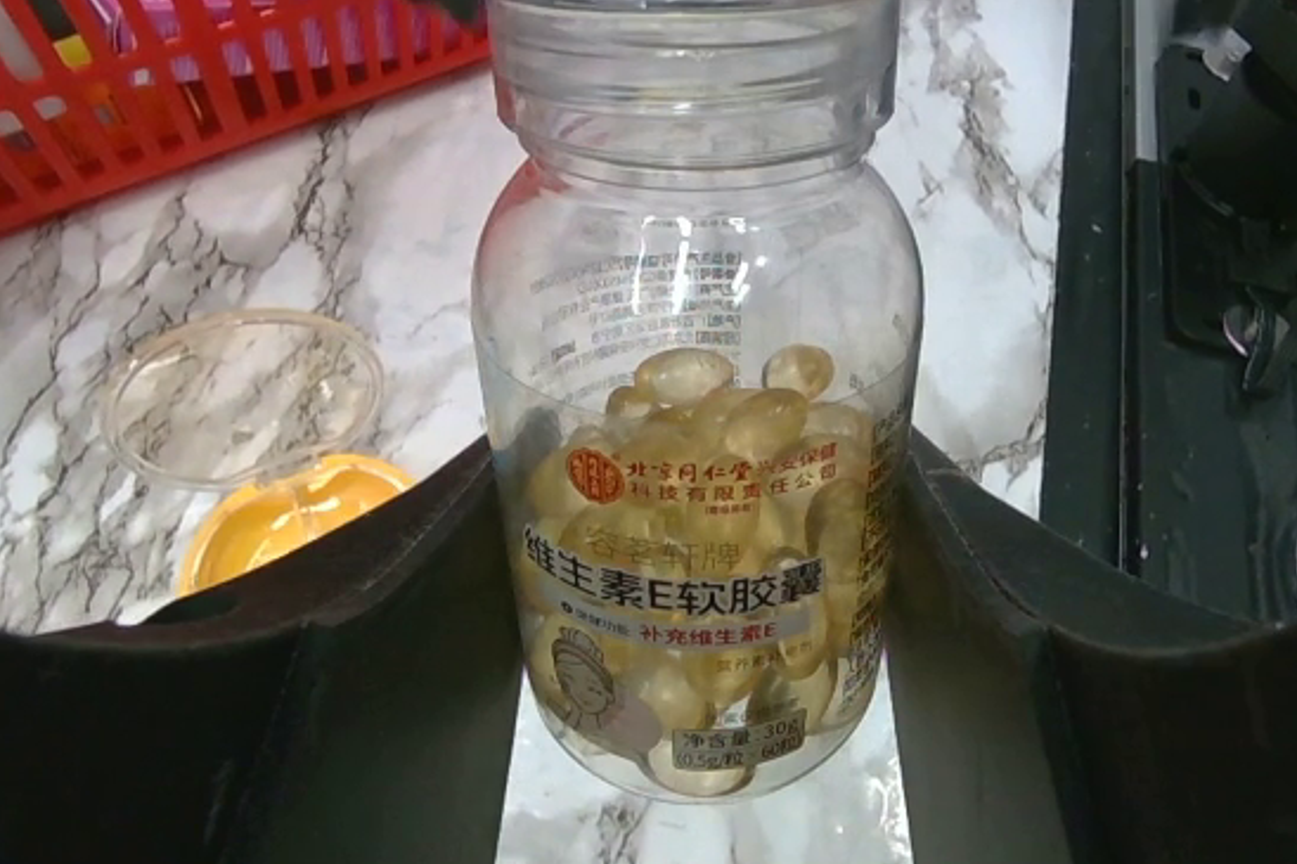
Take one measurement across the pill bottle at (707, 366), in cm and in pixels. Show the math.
Actual size ≈ 4.6 cm
Edge pixels: (481, 366), (914, 366)
Size in pixels = 914 - 481 = 433 px
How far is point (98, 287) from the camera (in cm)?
34.1
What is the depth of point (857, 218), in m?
0.09
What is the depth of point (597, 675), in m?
0.10
